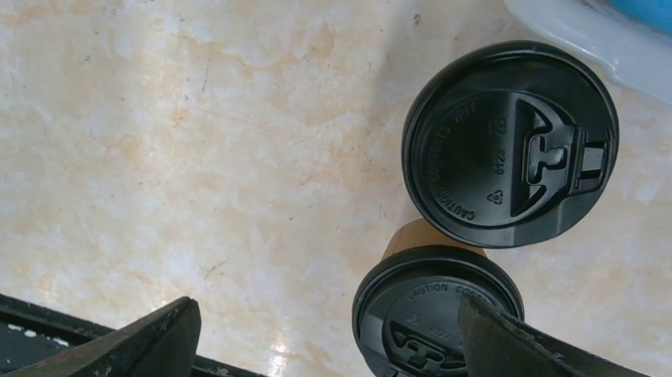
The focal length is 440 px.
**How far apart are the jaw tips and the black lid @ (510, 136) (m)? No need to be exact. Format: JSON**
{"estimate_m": 0.10}

